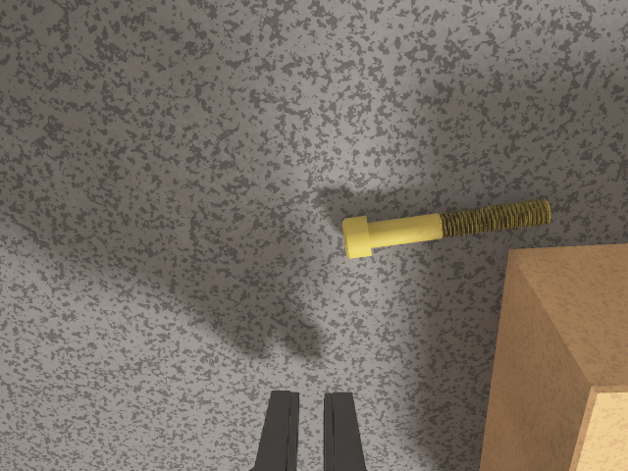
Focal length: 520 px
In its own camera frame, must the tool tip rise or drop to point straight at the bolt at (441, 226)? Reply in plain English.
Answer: The gripper should go up.
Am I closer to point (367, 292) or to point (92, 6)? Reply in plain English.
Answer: Point (367, 292) is closer.
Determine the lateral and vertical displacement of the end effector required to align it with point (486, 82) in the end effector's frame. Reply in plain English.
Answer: Approximately 36 mm right and 81 mm up.
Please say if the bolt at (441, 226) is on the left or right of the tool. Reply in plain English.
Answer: Right, no doubt.
